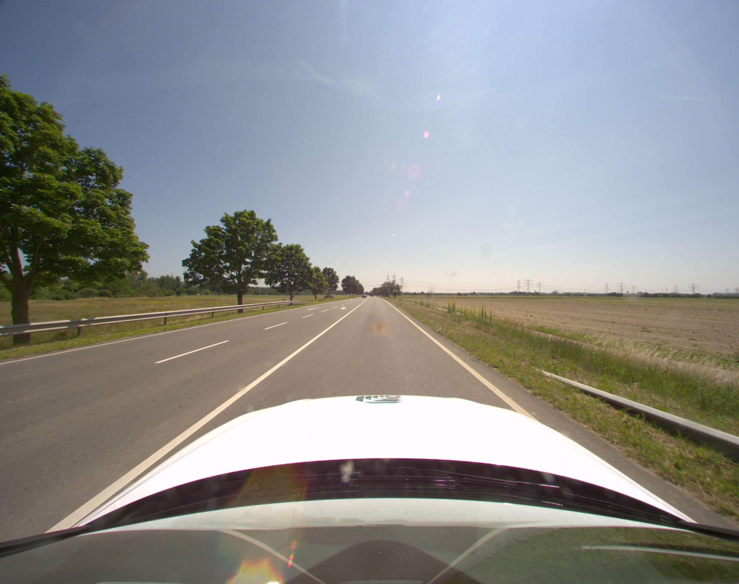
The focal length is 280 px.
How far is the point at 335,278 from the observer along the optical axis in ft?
235

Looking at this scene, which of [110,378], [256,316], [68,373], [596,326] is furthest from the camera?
[596,326]

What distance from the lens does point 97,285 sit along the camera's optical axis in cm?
1350

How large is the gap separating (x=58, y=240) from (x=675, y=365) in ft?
64.3

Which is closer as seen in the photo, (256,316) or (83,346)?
(83,346)

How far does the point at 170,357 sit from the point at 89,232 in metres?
6.57

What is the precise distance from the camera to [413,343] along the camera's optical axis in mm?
8249

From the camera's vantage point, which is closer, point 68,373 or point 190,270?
point 68,373

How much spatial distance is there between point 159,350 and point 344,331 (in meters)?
5.94

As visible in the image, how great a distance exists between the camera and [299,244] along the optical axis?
141 ft

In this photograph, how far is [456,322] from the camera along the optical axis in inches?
558

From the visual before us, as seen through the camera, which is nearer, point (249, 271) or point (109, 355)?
point (109, 355)

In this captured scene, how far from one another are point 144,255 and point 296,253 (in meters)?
30.4

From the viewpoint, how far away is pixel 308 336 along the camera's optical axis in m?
10.00

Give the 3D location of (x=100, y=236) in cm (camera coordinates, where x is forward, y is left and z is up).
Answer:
(967, 958, 186)

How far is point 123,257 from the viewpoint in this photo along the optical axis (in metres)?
11.8

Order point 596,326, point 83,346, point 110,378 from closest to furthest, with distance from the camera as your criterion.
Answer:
point 110,378 < point 83,346 < point 596,326

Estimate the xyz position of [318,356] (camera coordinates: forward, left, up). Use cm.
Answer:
(663, 134, -157)

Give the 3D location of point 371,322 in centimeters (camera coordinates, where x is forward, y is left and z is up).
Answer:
(1448, 19, -165)

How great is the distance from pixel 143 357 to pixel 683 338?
83.5 feet

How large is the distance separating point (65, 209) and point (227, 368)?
1065 cm

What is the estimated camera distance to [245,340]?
930cm

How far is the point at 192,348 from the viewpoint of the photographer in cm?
812
